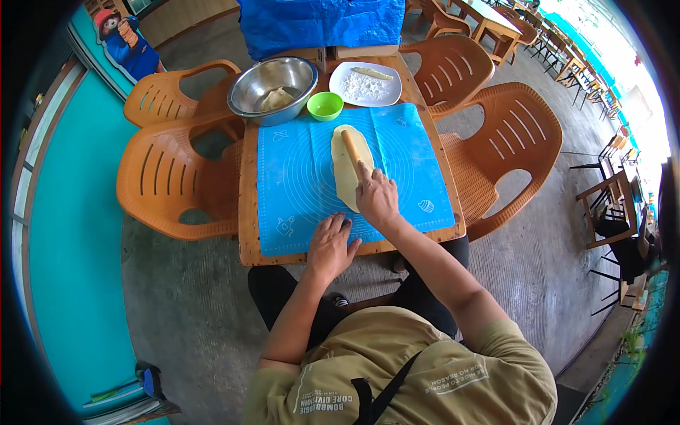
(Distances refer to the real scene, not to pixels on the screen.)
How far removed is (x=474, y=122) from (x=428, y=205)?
1265 mm

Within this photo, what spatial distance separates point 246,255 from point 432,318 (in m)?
0.486

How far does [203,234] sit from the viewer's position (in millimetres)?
646

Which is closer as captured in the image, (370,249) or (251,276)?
(370,249)

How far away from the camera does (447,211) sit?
527mm

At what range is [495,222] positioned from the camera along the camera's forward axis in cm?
69.6

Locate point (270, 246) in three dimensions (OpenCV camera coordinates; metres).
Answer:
(-0.179, 0.085, 0.501)

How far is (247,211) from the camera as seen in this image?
52.4 centimetres

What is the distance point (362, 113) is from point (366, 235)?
0.364 metres

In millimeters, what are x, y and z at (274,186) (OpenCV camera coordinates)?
(-182, -64, 541)

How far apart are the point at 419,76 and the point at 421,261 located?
108.7 centimetres

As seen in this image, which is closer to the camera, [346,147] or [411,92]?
[346,147]

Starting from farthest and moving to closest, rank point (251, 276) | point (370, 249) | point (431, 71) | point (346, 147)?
1. point (431, 71)
2. point (251, 276)
3. point (346, 147)
4. point (370, 249)

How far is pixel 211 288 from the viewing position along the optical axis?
102.6 centimetres

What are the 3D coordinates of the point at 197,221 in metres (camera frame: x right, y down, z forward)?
(-0.874, 0.058, 1.080)

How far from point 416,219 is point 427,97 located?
77.8cm

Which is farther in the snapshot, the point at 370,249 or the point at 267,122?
the point at 267,122

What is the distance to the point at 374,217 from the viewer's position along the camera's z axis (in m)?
0.438

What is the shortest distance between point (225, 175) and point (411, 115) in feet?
2.737

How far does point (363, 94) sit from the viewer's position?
62.4cm

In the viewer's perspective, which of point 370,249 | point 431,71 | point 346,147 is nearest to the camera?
point 370,249

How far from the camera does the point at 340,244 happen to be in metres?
0.433

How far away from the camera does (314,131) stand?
58.5cm
